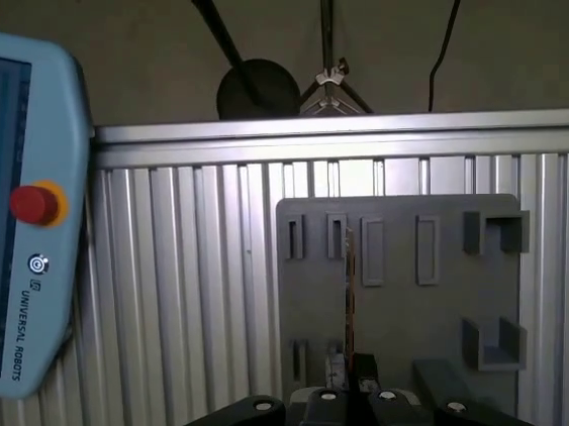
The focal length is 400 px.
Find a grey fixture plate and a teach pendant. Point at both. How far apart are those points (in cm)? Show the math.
Grey fixture plate: pixel (406, 304), depth: about 34.6 cm
Teach pendant: pixel (34, 253), depth: about 31.9 cm
Gap in the image plane: about 30.8 cm
Depth gap = 34.6 - 31.9 = 2.7 cm
Distance = sqrt(gap in the image plane^2 + depth gap^2) = sqrt(30.8^2 + 2.7^2) = 30.9 cm
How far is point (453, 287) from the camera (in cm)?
34.4
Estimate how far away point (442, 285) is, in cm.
34.4
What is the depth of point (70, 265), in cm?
32.3
